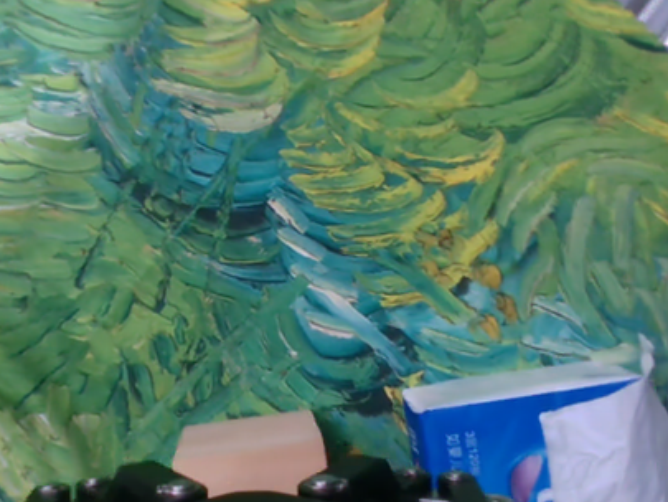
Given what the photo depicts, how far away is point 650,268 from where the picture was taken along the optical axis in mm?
380

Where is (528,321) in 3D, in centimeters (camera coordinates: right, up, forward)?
(9.3, -3.4, 37.0)

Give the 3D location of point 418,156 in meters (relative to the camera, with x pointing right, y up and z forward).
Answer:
(0.040, 0.045, 0.361)

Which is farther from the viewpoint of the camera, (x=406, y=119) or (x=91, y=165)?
(x=406, y=119)

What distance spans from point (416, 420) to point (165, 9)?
0.218 m

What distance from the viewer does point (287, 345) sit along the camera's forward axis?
35.1cm

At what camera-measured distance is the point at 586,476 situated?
325 millimetres

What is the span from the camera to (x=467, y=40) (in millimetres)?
364

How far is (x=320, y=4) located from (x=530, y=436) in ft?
0.707

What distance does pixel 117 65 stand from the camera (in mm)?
337

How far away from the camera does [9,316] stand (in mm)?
331

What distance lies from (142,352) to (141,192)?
0.075 meters

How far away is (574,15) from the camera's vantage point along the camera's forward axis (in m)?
0.372

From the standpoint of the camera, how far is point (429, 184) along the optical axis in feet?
1.187

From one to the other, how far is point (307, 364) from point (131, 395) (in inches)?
3.32

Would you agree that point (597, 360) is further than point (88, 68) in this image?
Yes

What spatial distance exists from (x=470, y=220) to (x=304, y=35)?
11.8 cm

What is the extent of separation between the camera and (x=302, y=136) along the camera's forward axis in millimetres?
352

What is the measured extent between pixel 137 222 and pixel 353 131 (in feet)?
0.362

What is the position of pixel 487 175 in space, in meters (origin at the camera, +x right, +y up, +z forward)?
(0.073, 0.036, 0.366)
